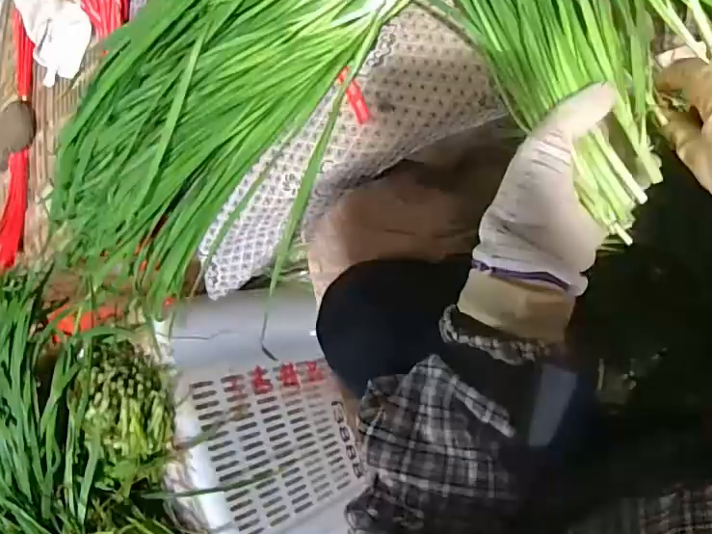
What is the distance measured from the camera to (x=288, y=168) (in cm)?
48.0

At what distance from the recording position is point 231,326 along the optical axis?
67.1cm

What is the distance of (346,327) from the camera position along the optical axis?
42.9cm

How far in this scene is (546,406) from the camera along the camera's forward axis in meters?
0.32

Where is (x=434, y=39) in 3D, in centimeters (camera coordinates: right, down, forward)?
(5.2, -16.8, 41.8)

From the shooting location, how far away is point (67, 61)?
2.234 ft

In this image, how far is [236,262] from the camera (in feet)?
1.82

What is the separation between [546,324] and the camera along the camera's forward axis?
336mm

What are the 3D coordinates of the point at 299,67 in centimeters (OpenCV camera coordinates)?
(-5.1, -15.1, 44.7)

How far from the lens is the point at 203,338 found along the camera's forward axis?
2.087 feet

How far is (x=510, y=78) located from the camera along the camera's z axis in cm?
36.9
